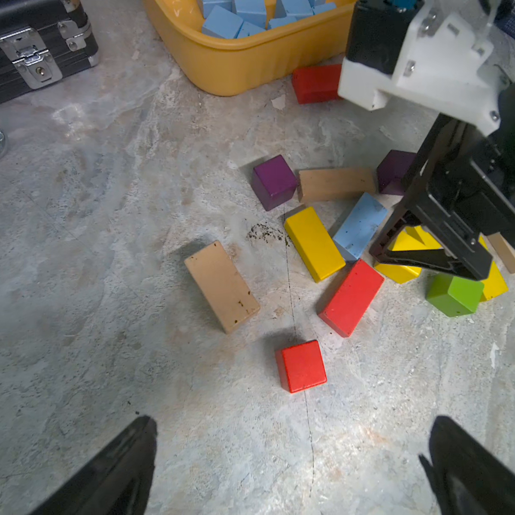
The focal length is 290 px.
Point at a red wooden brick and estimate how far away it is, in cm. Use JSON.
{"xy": [347, 306], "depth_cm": 24.2}
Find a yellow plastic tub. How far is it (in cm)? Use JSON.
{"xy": [227, 67], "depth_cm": 25.3}
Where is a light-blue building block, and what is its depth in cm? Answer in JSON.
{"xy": [358, 228], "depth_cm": 26.5}
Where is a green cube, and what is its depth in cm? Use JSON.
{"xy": [453, 295], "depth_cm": 25.0}
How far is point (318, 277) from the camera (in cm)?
24.8
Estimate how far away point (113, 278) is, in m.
0.225
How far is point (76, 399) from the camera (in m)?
0.201
